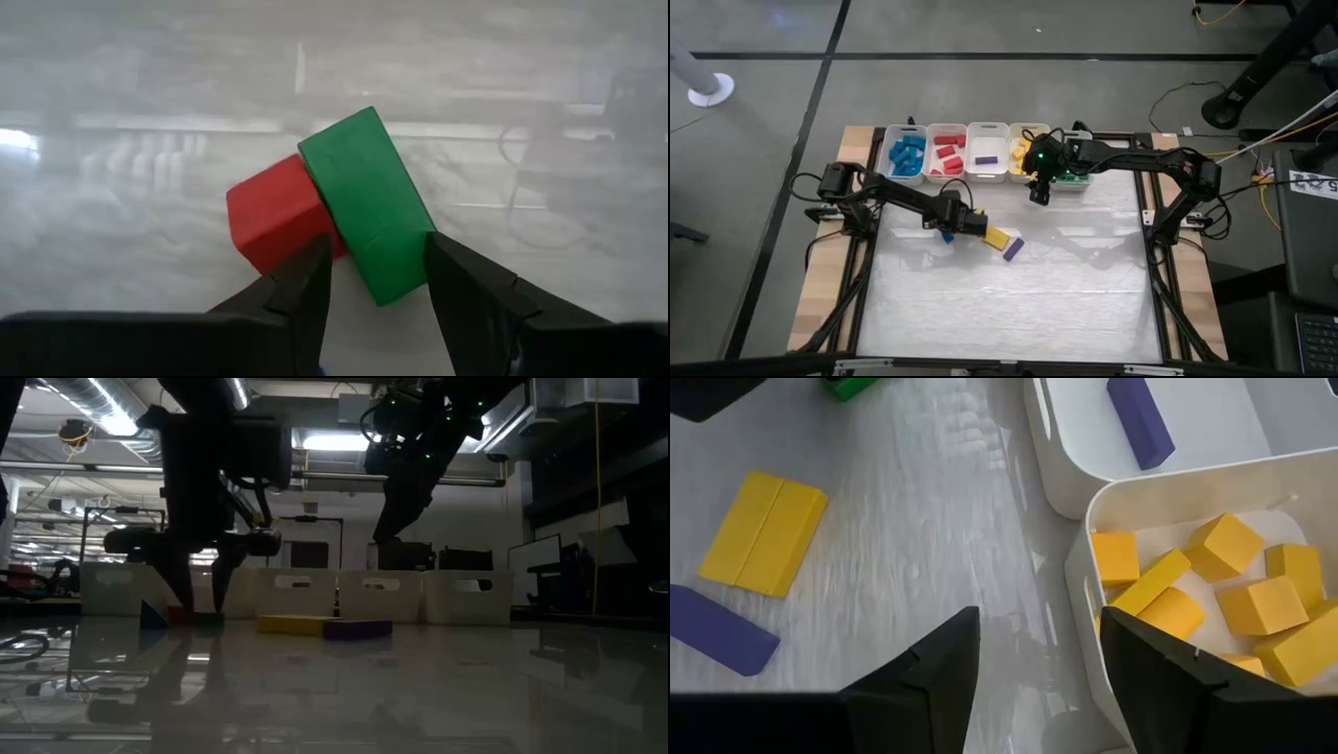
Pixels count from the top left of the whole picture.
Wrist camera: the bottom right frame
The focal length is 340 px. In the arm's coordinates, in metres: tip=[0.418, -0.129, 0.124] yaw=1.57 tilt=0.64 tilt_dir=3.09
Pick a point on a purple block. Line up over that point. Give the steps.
Purple block: pixel (717, 629)
Going straight down, the gripper lands at: (1011, 643)
Error right in the picture ≈ -0.184 m
Error up in the picture ≈ 0.006 m
Picture right, in the arm's axes = (cos(yaw), sin(yaw)) = (cos(1.57), sin(1.57)) = (0.001, 1.000)
Picture up, in the arm's axes = (-sin(yaw), cos(yaw)) = (-1.000, 0.001)
Move = error right × picture right + error up × picture up = -0.184 × (0.001, 1.000) + 0.006 × (-1.000, 0.001) = (-0.006, -0.184) m
Goal = tip + move = (0.418, -0.129) + (-0.006, -0.184) = (0.412, -0.313) m
Distance to move = √((-0.006)² + (-0.184)²) = 0.184 m
Already lined up (within 0.02 m)? 0.184 ≥ 0.02, so no
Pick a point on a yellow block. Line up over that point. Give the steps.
Yellow block: pixel (764, 532)
Going straight down, the gripper lands at: (1011, 643)
Error right in the picture ≈ -0.162 m
Error up in the picture ≈ 0.067 m
Picture right, in the arm's axes = (cos(yaw), sin(yaw)) = (cos(1.57), sin(1.57)) = (0.001, 1.000)
Picture up, in the arm's axes = (-sin(yaw), cos(yaw)) = (-1.000, 0.001)
Move = error right × picture right + error up × picture up = -0.162 × (0.001, 1.000) + 0.067 × (-1.000, 0.001) = (-0.067, -0.162) m
Goal = tip + move = (0.418, -0.129) + (-0.067, -0.162) = (0.351, -0.291) m
Distance to move = √((-0.067)² + (-0.162)²) = 0.175 m
Already lined up (within 0.02 m)? 0.175 ≥ 0.02, so no
